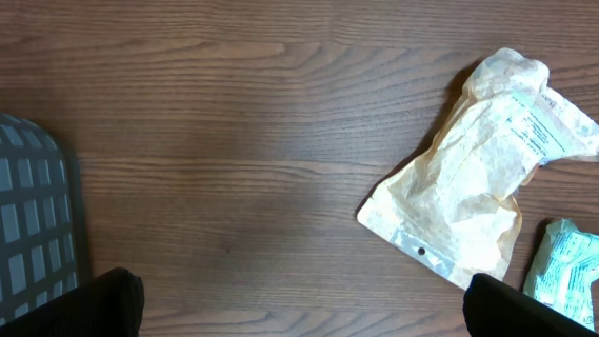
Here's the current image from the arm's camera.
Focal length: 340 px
Say the depth of point (197, 79). ~35.9 cm
Point (319, 192) to point (73, 206), how far? ~24.7 cm
what's the real distance point (205, 65) to point (3, 258) ~23.6 cm
